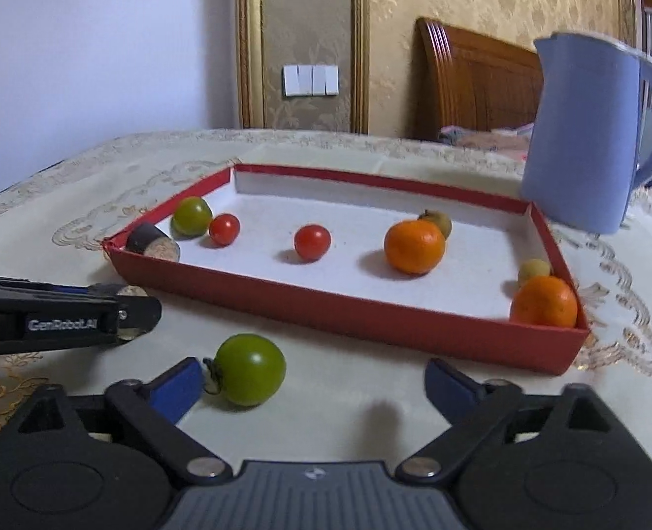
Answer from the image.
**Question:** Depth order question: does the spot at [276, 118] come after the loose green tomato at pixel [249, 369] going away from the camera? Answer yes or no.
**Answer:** yes

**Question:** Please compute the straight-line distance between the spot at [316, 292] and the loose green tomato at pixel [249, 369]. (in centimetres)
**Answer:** 6.0

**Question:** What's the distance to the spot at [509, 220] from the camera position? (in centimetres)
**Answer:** 32.3

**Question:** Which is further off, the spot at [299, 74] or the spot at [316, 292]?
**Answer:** spot at [299, 74]

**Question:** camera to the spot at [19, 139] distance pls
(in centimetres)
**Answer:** 73.1

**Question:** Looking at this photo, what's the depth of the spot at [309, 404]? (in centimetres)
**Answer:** 16.8

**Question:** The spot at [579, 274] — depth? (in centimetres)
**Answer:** 26.9

